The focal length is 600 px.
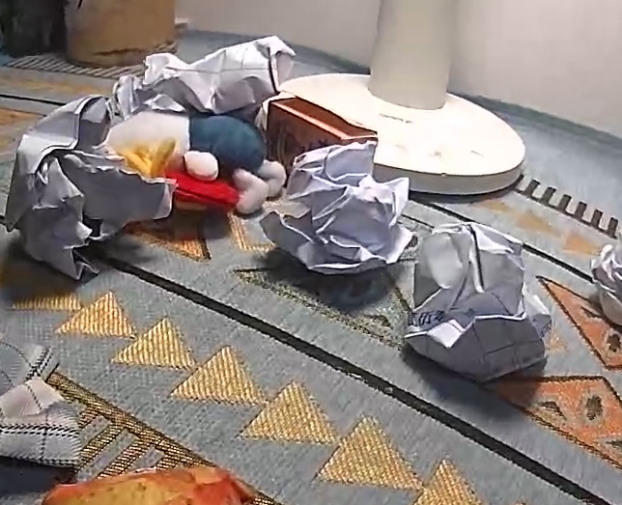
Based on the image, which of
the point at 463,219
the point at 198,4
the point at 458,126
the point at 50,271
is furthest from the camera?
the point at 198,4

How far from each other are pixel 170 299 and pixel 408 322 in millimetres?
88

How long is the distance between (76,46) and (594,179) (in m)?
0.406

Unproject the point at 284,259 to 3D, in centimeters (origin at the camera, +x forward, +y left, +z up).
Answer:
(24.4, 1.1, -0.3)

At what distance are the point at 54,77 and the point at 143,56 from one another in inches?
2.91

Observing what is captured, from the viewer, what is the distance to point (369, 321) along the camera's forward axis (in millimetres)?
217

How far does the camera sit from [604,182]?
36.9 centimetres

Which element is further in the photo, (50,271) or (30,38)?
(30,38)

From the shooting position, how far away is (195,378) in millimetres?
184

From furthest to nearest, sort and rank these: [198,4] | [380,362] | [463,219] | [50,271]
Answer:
[198,4]
[463,219]
[50,271]
[380,362]

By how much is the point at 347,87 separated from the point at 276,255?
189 millimetres

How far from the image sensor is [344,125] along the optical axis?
0.874ft

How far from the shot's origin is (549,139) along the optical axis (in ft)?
1.310

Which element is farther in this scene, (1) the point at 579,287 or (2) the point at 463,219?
(2) the point at 463,219

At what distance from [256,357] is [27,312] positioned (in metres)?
0.088

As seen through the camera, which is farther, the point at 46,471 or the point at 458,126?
the point at 458,126

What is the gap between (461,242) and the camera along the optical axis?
7.86 inches

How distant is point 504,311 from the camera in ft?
0.644

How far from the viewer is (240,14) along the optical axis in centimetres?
49.1

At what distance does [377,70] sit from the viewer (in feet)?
1.233

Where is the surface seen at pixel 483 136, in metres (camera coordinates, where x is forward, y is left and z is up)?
(0.349, -0.104, 0.075)

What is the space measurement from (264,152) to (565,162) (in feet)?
0.729

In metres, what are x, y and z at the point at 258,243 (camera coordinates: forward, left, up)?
(0.252, 0.022, 0.004)
